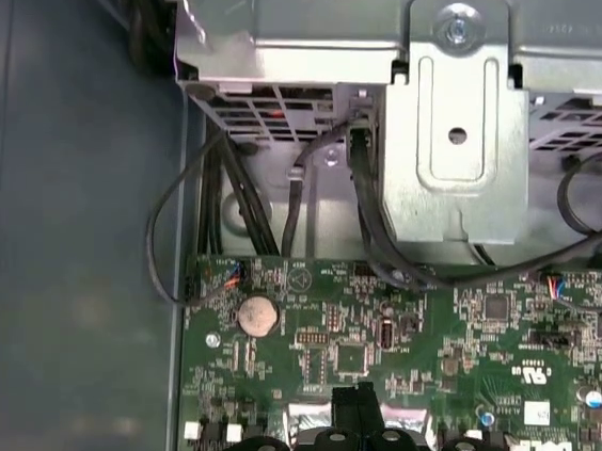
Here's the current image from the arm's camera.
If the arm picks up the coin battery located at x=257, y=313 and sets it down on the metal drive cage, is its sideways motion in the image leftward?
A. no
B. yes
A
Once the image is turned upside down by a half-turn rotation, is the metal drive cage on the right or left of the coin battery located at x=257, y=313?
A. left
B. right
A
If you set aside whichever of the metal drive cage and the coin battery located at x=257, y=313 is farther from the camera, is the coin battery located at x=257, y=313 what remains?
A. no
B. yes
A
